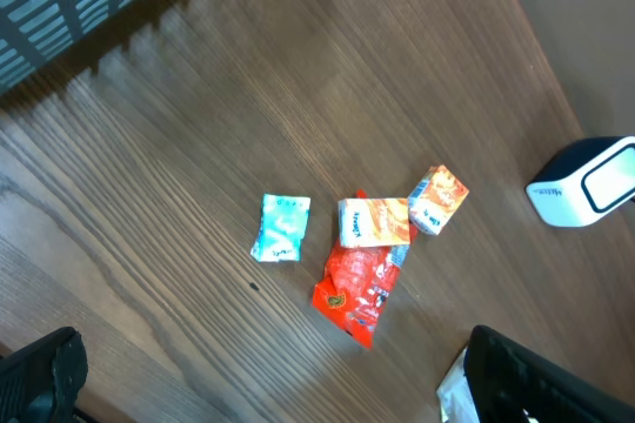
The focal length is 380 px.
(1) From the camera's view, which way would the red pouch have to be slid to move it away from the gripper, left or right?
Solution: right
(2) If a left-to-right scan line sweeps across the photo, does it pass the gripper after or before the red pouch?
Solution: before
